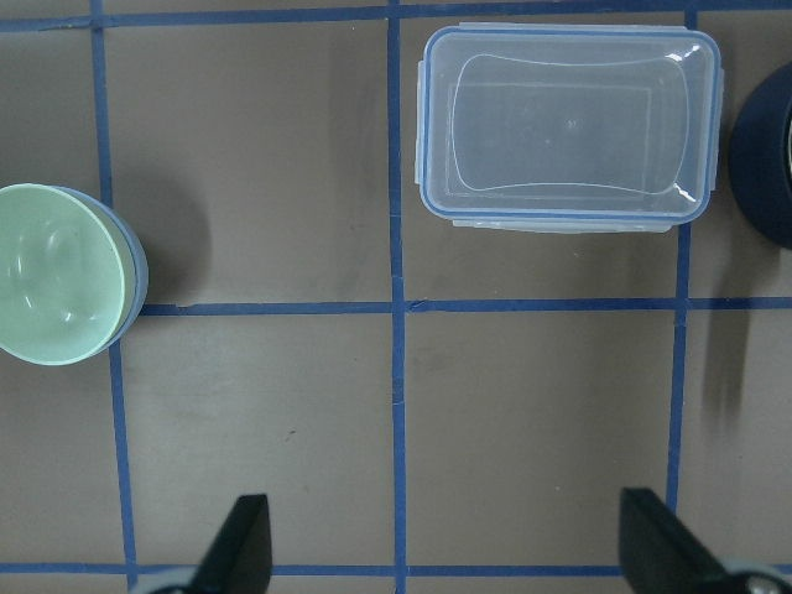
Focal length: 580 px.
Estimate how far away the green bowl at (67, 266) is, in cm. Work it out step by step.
Real size ≈ 13.0 cm
Opposite edges: (68, 194), (68, 363)
Size in pixels = 363 − 194 = 169 px
Depth = focal length × real size ÷ size in pixels = 580 × 13.0 ÷ 169 = 44.6 cm
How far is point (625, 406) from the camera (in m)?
0.492
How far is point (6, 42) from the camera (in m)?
0.473
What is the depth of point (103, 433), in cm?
51.0
